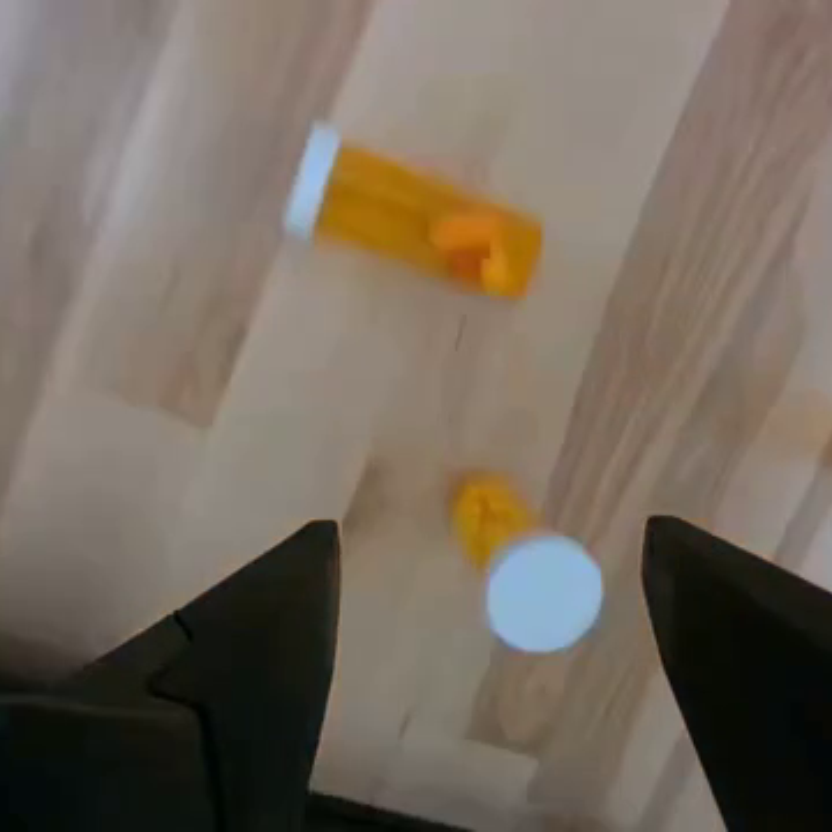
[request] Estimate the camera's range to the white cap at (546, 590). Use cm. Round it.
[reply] 16 cm
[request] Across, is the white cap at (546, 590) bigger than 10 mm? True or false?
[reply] true
